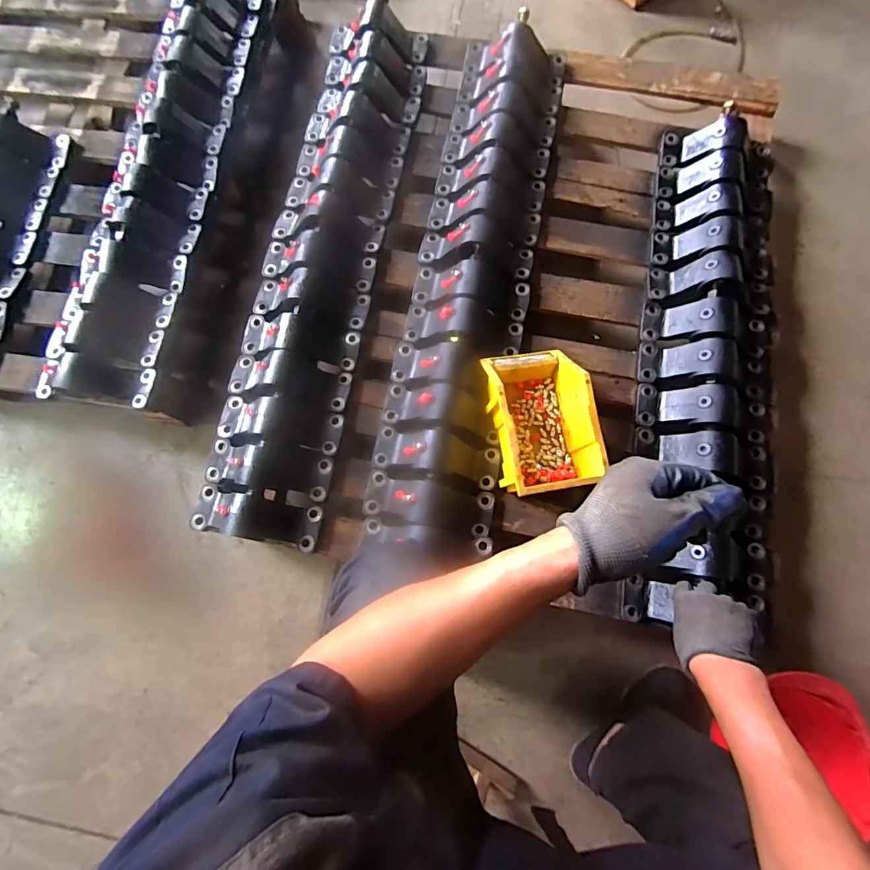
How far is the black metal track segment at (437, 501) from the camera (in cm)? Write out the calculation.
Edge pixels: (365, 496), (491, 512)
Physical span ~ 21.3 cm
Span in the image = sqrt((491 - 365)**2 + (512 - 496)**2) = 127 px
Focal length ~ 430 px
Distance from the camera = focal length * physical span / span in the image = 430 * 21.3 / 127 = 72.1 cm
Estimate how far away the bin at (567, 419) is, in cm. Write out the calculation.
Edge pixels: (534, 352), (556, 491)
Physical span ~ 23.9 cm
Span in the image = sqrt((556 - 534)**2 + (491 - 352)**2) = 141 px
Distance from the camera = focal length * physical span / span in the image = 430 * 23.9 / 141 = 72.9 cm
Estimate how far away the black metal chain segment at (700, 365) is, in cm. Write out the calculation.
Edge pixels: (640, 369), (759, 365)
Physical span ~ 21.2 cm
Span in the image = sqrt((759 - 640)**2 + (369 - 365)**2) = 119 px
Distance from the camera = focal length * physical span / span in the image = 430 * 21.2 / 119 = 76.6 cm
